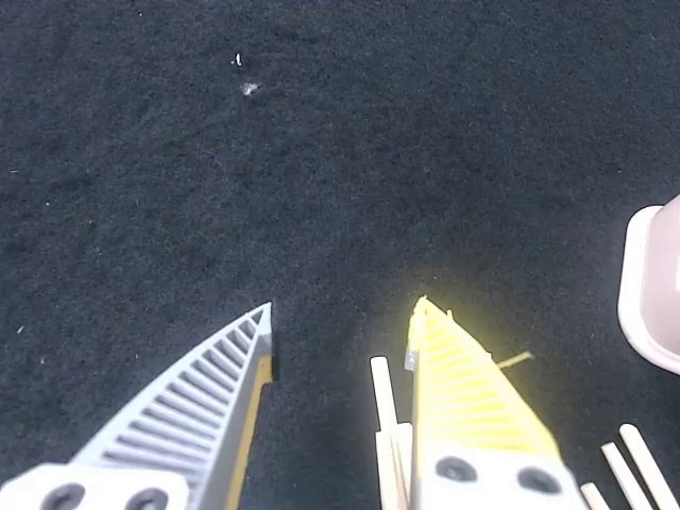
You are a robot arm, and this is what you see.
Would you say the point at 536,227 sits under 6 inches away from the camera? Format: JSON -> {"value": false}
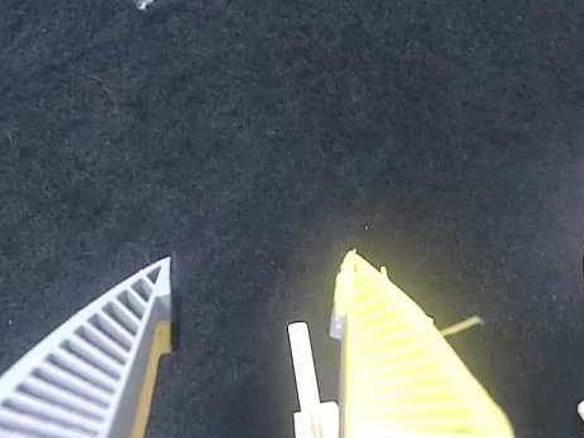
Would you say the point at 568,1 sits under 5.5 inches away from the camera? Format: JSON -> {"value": false}
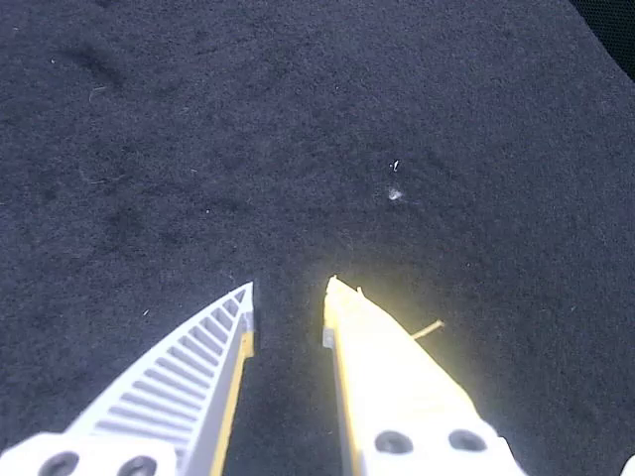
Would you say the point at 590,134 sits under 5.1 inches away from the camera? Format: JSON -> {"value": false}
